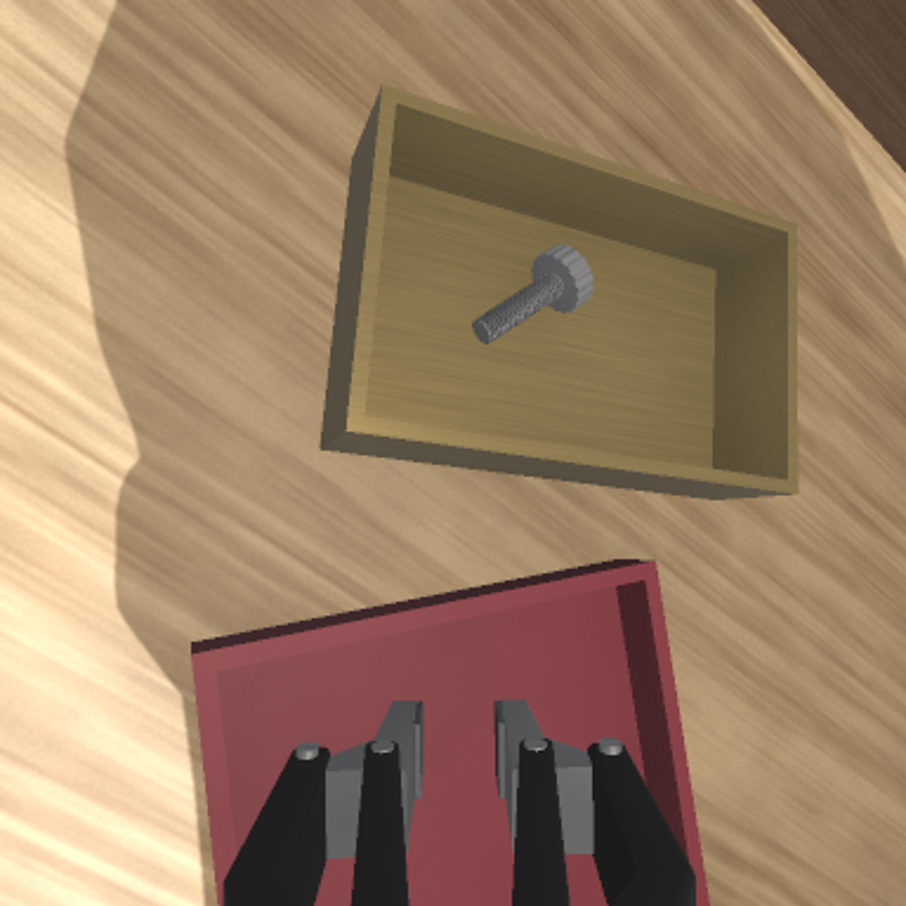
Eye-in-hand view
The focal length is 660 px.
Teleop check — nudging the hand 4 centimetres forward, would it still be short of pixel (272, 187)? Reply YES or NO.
NO
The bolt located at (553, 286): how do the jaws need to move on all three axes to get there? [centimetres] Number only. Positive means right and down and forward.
(2.7, -11.8, 2.8)
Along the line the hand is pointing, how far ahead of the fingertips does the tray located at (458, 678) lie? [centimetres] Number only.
1.6
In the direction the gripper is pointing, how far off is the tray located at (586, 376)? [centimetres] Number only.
4.4
